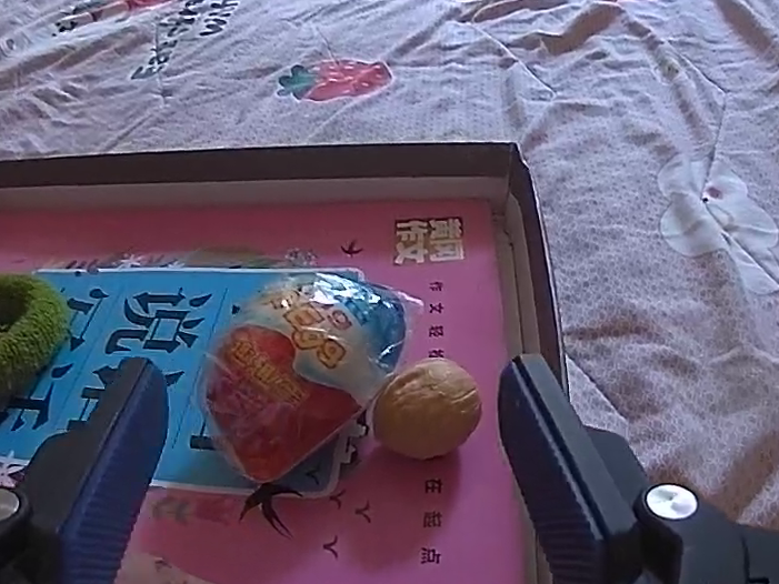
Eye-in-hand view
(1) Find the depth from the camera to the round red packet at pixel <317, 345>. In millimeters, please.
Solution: 199 mm
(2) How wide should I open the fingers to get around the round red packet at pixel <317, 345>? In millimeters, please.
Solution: 48 mm
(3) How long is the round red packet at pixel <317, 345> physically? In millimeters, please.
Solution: 71 mm
